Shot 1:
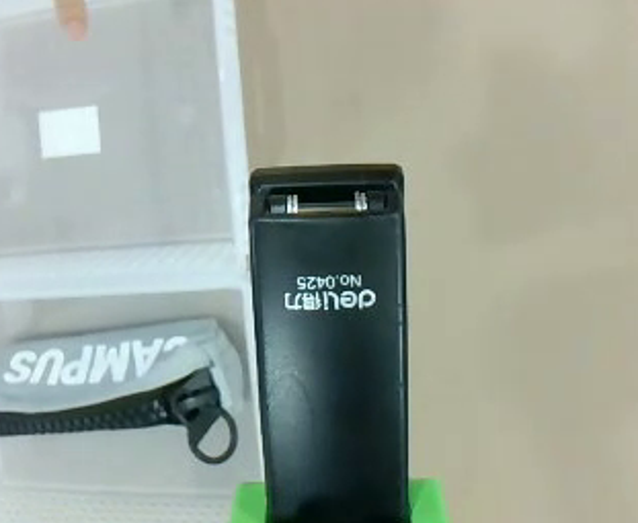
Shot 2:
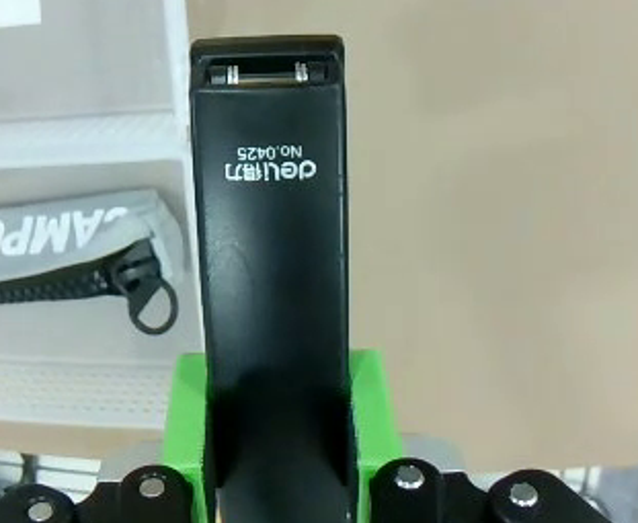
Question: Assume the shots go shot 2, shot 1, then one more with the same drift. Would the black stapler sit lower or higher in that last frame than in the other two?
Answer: lower

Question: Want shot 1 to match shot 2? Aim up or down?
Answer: down

